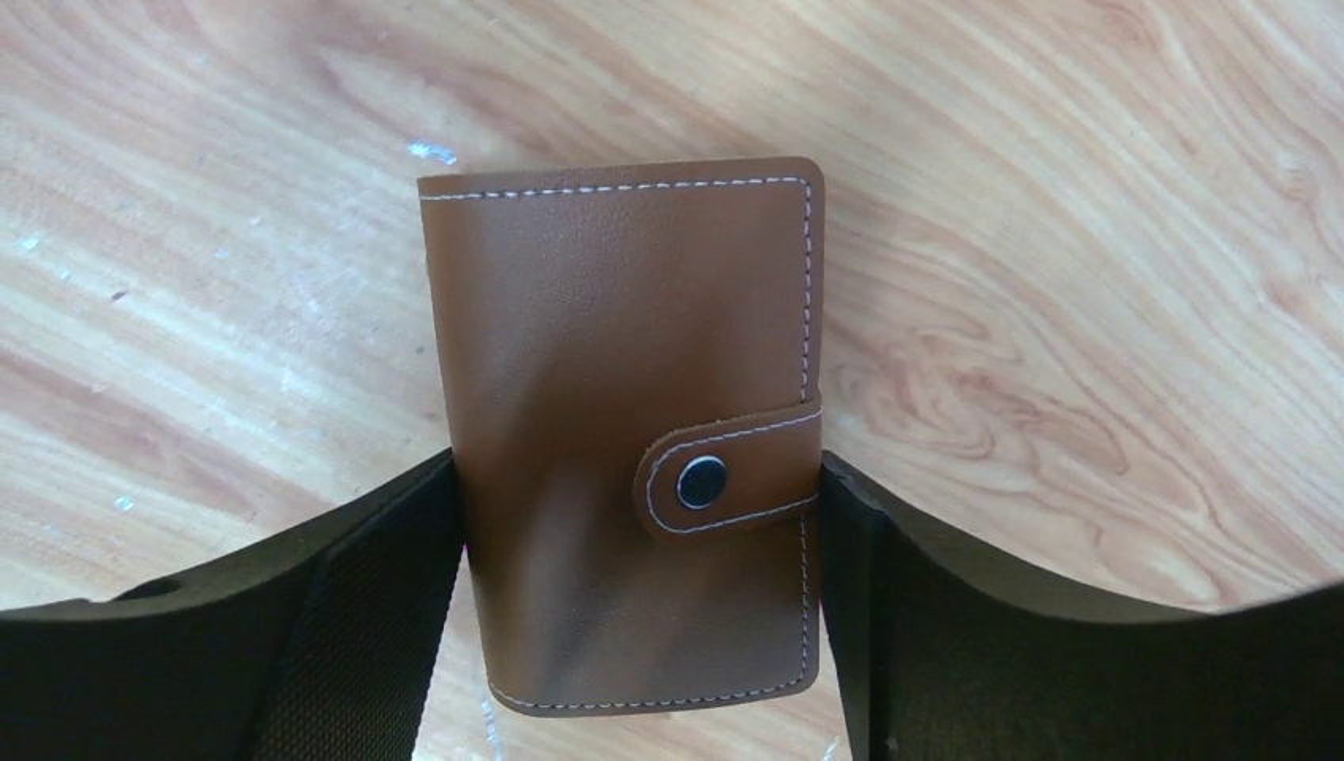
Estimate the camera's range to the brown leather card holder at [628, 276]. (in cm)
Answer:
about 11.3cm
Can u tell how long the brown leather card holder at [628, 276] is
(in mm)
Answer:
about 102mm
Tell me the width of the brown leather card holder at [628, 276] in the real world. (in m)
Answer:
about 0.067m
